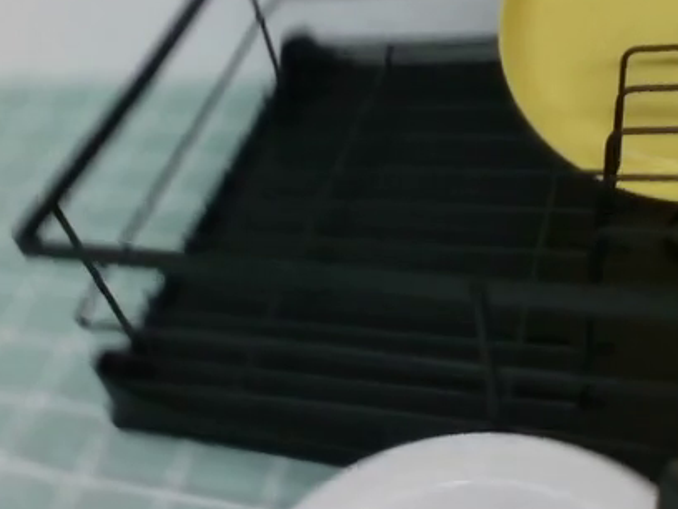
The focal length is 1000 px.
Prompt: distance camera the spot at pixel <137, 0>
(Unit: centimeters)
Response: About 73.3cm from the camera.

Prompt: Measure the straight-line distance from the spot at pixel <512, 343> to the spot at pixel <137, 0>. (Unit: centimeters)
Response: 41.2cm

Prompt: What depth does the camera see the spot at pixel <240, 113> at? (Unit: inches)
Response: It's roughly 26.6in from the lens.

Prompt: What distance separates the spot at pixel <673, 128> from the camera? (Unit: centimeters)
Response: 51.5cm, roughly.

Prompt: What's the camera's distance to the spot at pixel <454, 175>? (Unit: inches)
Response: The depth is 22.8in.

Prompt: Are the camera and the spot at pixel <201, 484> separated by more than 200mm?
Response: Yes.

